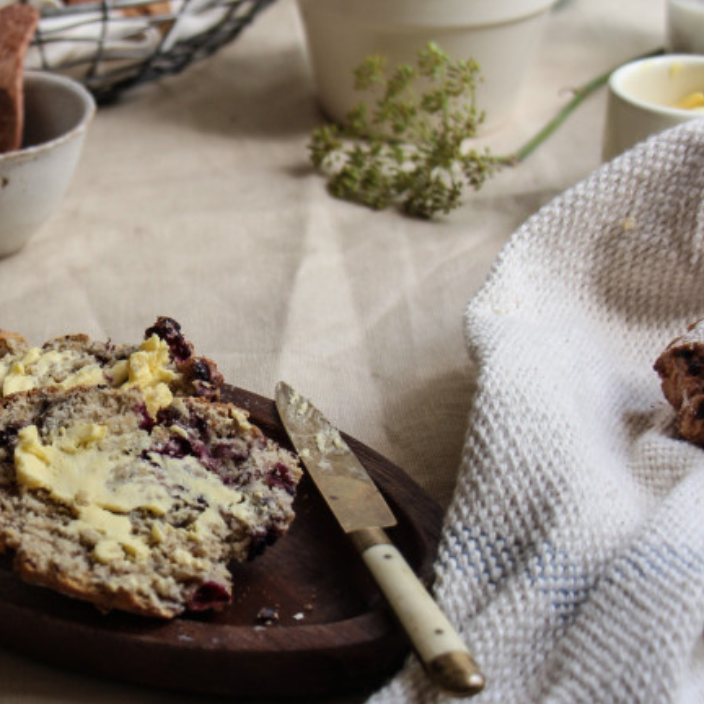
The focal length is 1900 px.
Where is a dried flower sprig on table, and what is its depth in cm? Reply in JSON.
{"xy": [421, 137], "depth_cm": 72.8}
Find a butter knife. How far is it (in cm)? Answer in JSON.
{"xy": [377, 543], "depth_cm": 51.9}
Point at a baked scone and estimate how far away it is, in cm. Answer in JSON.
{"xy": [13, 370], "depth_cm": 57.2}
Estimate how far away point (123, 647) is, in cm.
50.9
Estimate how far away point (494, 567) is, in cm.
51.9
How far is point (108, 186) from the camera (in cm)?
75.6
